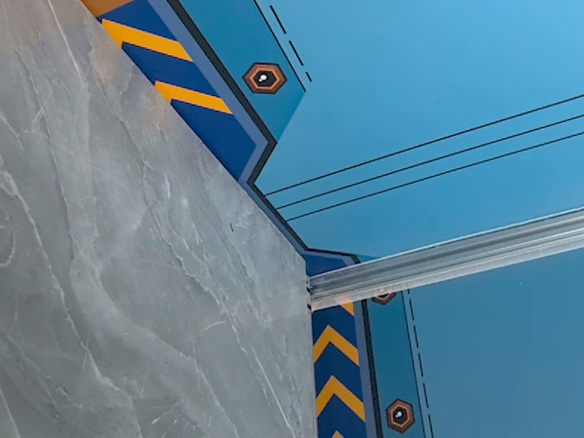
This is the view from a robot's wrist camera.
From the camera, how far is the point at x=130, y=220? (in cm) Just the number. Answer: 49.4
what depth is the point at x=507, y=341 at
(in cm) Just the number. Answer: 81.9
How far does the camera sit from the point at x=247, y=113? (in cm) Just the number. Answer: 63.3
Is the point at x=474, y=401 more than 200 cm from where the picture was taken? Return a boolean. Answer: False
